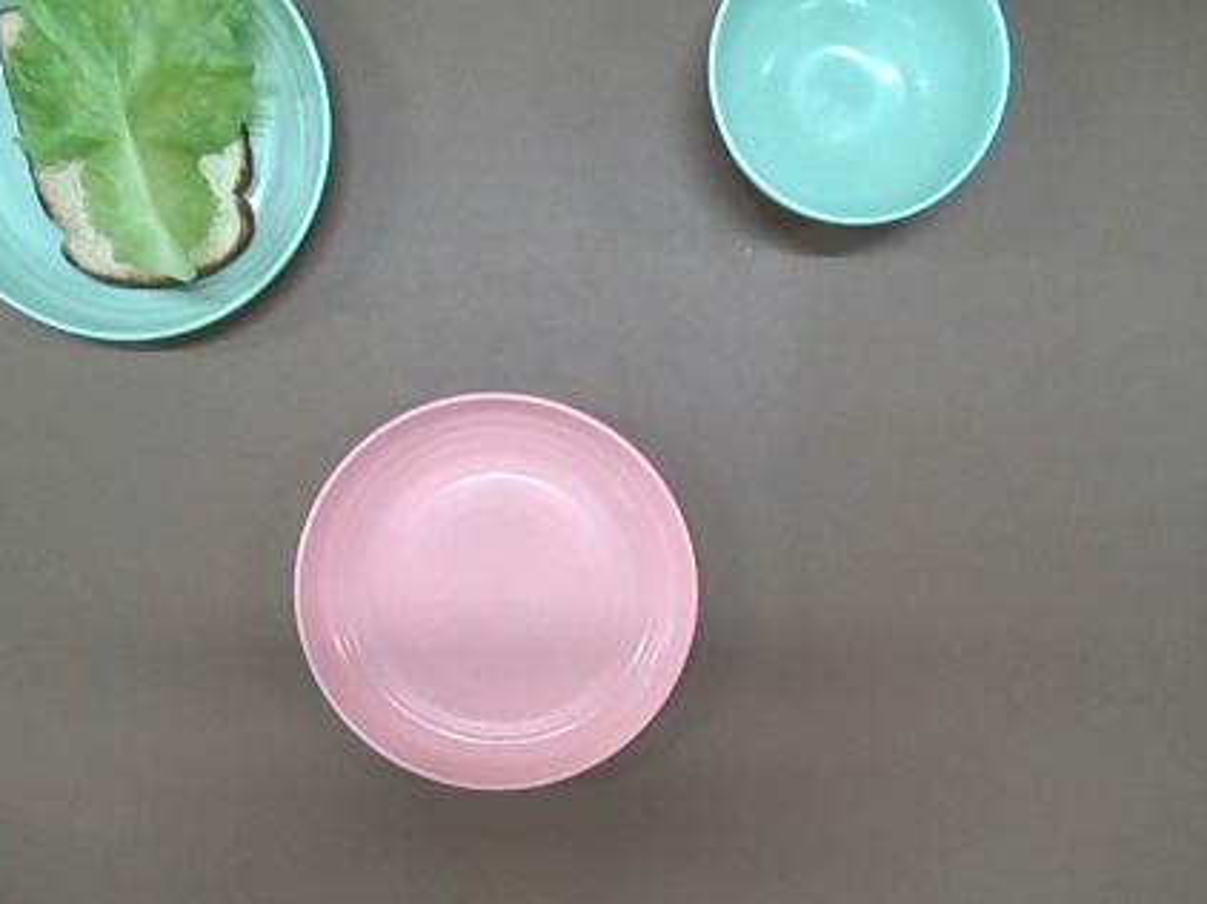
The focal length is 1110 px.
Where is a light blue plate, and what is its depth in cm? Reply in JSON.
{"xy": [862, 47], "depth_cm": 53.5}
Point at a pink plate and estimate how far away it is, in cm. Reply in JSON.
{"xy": [499, 579], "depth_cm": 57.1}
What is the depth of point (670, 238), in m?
0.554
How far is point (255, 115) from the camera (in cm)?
53.7
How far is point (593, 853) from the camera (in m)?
0.592
